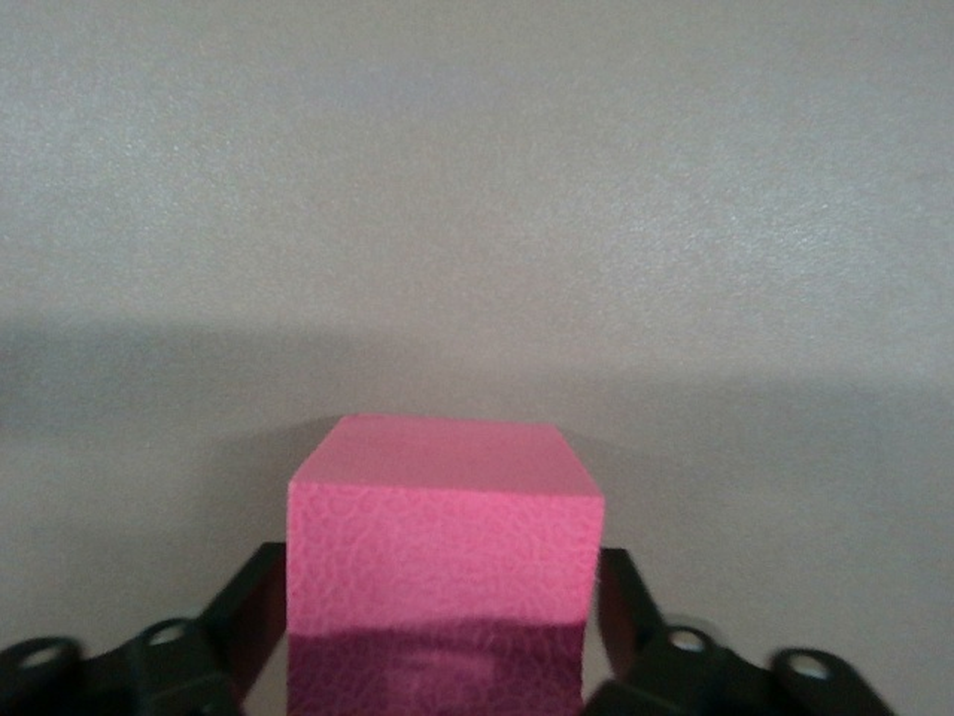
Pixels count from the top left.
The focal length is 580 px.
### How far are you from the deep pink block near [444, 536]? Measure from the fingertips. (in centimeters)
6 cm.

